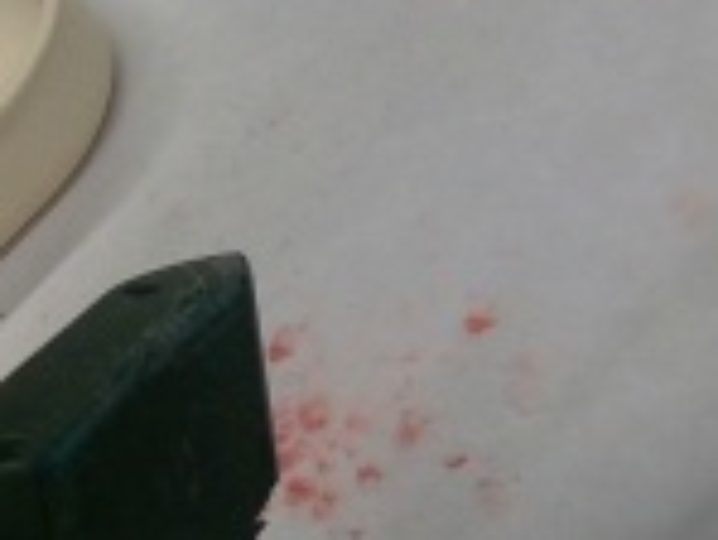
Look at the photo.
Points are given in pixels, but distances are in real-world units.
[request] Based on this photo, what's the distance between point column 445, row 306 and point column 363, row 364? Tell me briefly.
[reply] Approximately 0.6 inches.
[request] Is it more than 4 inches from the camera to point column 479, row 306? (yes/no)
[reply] yes
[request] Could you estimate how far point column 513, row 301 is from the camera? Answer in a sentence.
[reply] I'd estimate 5.8 inches.
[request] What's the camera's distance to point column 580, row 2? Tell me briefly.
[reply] About 6.8 inches from the camera.
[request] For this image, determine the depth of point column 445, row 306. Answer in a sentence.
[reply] Point column 445, row 306 sits about 6.0 inches away.
